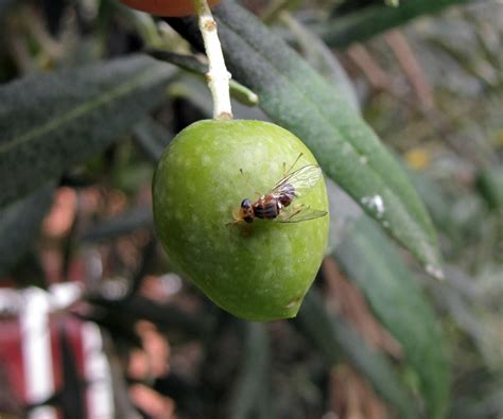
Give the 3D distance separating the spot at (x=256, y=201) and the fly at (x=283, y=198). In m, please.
I'd say 0.003 meters.
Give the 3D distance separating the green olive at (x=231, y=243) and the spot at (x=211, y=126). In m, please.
I'd say 0.011 meters.
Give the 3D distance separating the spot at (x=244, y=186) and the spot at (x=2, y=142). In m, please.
I'd say 0.059 meters.
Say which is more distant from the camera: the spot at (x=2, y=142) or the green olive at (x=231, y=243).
The spot at (x=2, y=142) lies farther out.
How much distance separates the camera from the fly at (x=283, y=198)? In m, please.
I'd say 0.096 meters.
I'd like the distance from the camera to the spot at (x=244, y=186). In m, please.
0.095 meters.
